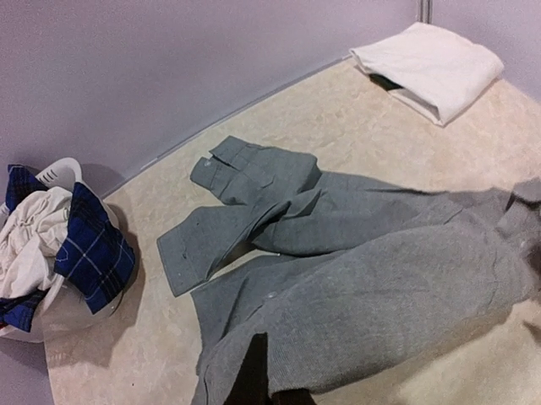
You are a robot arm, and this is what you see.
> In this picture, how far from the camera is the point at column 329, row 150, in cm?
45.8 centimetres.
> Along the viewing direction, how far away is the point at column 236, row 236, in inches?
15.9 inches.
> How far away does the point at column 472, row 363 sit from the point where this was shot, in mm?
238 millimetres.
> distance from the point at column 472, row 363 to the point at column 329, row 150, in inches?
14.8 inches.
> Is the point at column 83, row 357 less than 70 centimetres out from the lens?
Yep.
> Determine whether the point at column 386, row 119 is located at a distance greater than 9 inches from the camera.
Yep.
